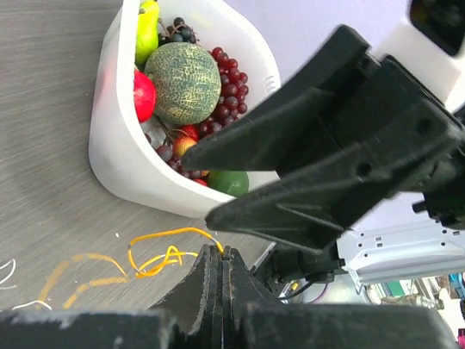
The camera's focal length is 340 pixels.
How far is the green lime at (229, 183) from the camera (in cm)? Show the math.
Real size: about 6.0 cm
Edges: (208, 182), (248, 184)
Size in the image = sqrt((248 - 208)^2 + (184 - 182)^2) = 40 px
Depth = focal length * real size / size in the image = 340 * 6.0 / 40 = 51.0 cm
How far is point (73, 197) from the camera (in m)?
0.419
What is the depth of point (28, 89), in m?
0.415
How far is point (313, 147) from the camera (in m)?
0.218
